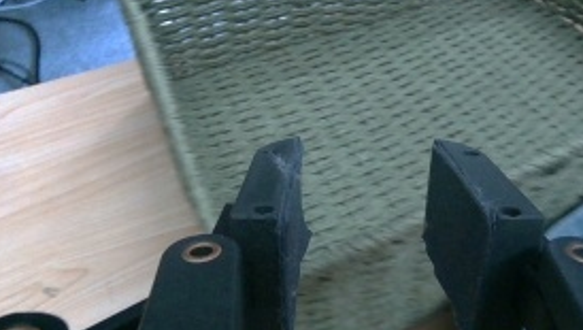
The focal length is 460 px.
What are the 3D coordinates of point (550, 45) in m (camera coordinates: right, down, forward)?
(0.232, -0.107, 0.397)

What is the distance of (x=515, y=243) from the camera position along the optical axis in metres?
0.075

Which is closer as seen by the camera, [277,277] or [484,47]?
[277,277]

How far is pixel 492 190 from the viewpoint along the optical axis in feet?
0.271

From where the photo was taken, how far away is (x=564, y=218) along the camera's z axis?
208 millimetres

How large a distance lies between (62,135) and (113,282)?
0.141 metres

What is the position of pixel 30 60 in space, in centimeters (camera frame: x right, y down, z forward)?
(-80.2, -32.3, 147.9)

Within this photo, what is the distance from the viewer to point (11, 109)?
0.382 meters

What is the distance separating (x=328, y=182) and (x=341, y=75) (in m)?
0.112

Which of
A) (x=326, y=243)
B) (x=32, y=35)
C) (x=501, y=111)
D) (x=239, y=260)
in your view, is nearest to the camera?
(x=239, y=260)

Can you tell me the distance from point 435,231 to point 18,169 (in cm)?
32.5

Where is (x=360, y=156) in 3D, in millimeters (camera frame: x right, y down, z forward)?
(49, -6, 324)

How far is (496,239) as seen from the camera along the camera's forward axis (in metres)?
0.075

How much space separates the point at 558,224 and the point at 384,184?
120 mm

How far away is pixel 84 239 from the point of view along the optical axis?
0.972 feet

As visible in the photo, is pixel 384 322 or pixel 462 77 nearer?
pixel 384 322

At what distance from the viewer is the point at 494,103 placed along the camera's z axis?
0.353 metres

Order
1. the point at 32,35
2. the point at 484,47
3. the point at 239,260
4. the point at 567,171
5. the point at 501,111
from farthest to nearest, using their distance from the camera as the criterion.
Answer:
the point at 32,35 > the point at 484,47 > the point at 501,111 > the point at 567,171 > the point at 239,260

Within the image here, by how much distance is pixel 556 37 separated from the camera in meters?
0.406

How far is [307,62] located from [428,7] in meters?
0.146

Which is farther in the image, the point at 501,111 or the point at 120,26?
the point at 120,26

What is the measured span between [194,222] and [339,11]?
0.225 m

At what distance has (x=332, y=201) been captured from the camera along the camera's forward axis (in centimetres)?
29.9
